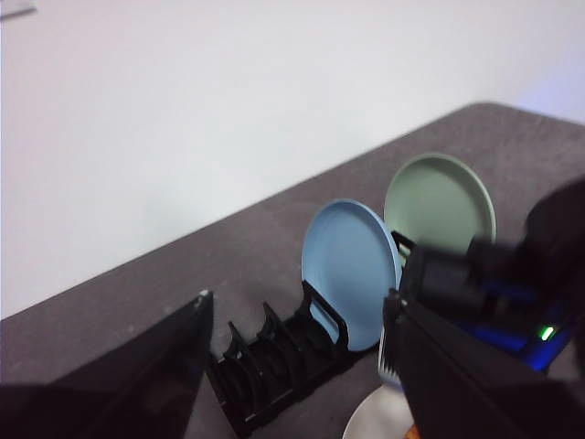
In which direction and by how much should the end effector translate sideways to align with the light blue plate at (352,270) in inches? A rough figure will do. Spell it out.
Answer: right by three inches
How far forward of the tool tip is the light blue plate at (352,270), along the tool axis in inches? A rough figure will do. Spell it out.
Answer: fifteen inches
